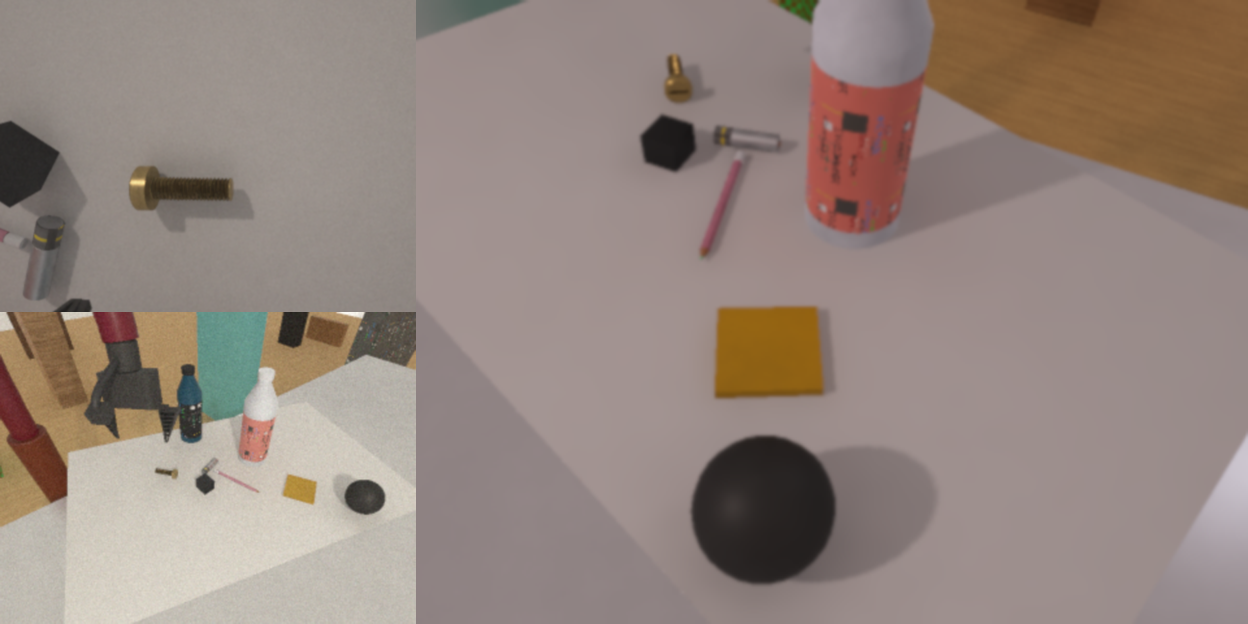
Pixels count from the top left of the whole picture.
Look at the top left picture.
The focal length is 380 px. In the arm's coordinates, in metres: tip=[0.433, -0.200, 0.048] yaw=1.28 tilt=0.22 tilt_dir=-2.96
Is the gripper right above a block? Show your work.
Block: at (7, 162)
Spot straight below the gripper: (275, 191)
Offset right in the image ≈ -0.127 m
Offset up in the image ≈ 0.020 m
Image right, in the arm's axes = (cos(yaw), sin(yaw)) = (cos(1.28), sin(1.28)) = (0.287, 0.958)
Image up, in the arm's axes = (-sin(yaw), cos(yaw)) = (-0.958, 0.287)
Move = offset right × image right + offset up × image up = -0.127 × (0.287, 0.958) + 0.020 × (-0.958, 0.287) = (-0.056, -0.116) m
New position = tip + move = (0.433, -0.200) + (-0.056, -0.116) = (0.377, -0.316) m
Length of the move = √((-0.056)² + (-0.116)²) = 0.129 m
Lined up (within 0.02 m)? 0.129 ≥ 0.02, so no
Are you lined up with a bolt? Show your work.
Bolt: at (174, 188)
Spot straight below the gripper: (275, 191)
Offset right in the image ≈ -0.049 m
Offset up in the image ≈ 0.006 m
Image right, in the arm's axes = (cos(yaw), sin(yaw)) = (cos(1.28), sin(1.28)) = (0.287, 0.958)
Image up, in the arm's axes = (-sin(yaw), cos(yaw)) = (-0.958, 0.287)
Move = offset right × image right + offset up × image up = -0.049 × (0.287, 0.958) + 0.006 × (-0.958, 0.287) = (-0.020, -0.045) m
New position = tip + move = (0.433, -0.200) + (-0.020, -0.045) = (0.413, -0.245) m
Length of the move = √((-0.020)² + (-0.045)²) = 0.049 m
Lined up (within 0.02 m)? 0.049 ≥ 0.02, so no
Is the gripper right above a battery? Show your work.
Battery: at (43, 257)
Spot straight below the gripper: (275, 191)
Offset right in the image ≈ -0.127 m
Offset up in the image ≈ -0.038 m
Image right, in the arm's axes = (cos(yaw), sin(yaw)) = (cos(1.28), sin(1.28)) = (0.287, 0.958)
Image up, in the arm's axes = (-sin(yaw), cos(yaw)) = (-0.958, 0.287)
Move = offset right × image right + offset up × image up = -0.127 × (0.287, 0.958) + (-0.038) × (-0.958, 0.287) = (0.000, -0.133) m
New position = tip + move = (0.433, -0.200) + (0.000, -0.133) = (0.433, -0.333) m
Length of the move = √(0.000² + (-0.133)²) = 0.133 m
Lined up (within 0.02 m)? 0.133 ≥ 0.02, so no
